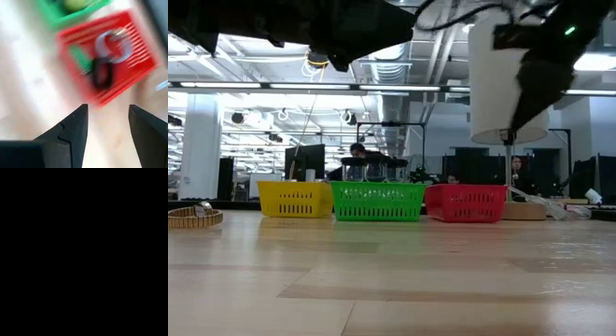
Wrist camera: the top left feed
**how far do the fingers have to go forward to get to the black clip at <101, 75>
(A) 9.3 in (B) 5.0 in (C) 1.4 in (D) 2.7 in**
(B) 5.0 in

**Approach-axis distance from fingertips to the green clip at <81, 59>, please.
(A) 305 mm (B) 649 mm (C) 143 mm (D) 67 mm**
(C) 143 mm

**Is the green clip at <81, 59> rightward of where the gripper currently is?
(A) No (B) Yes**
(A) No

